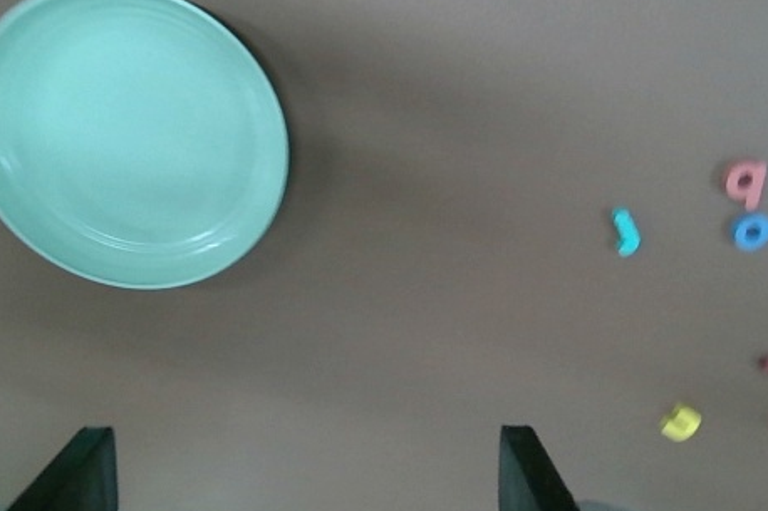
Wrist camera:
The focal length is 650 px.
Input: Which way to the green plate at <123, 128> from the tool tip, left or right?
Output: left
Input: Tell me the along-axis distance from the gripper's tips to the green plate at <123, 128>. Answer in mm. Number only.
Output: 256
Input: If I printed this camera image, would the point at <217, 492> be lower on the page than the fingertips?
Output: yes
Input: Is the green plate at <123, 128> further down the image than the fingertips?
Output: no
